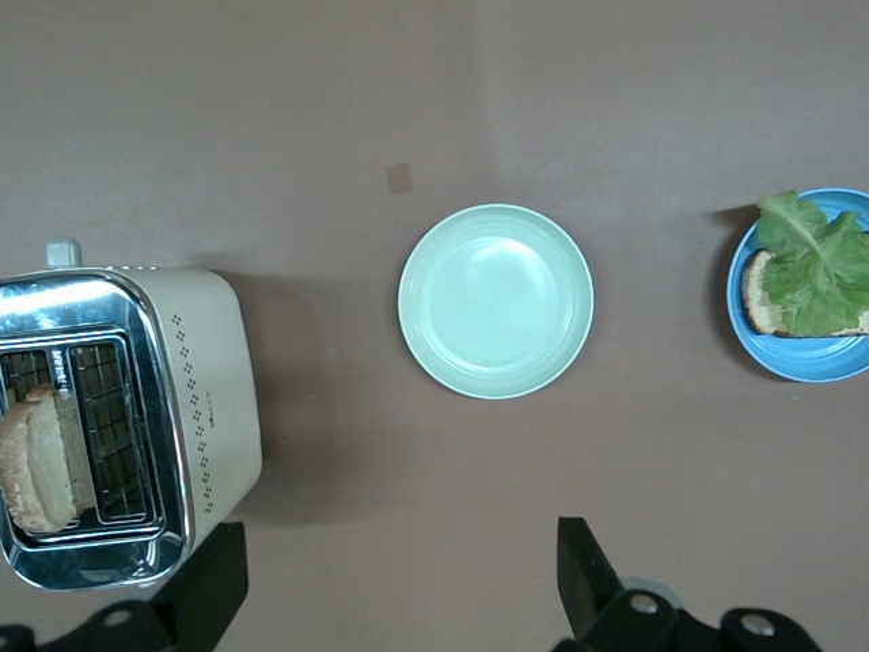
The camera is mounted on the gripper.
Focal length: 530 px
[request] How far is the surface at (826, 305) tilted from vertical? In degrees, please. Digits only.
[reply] 82
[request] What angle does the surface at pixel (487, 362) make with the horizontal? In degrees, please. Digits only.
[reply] 3
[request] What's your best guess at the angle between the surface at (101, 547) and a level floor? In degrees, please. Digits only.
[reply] 3
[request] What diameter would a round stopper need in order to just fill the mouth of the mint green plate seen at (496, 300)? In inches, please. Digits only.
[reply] 7
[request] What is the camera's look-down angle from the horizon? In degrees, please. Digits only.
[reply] 84
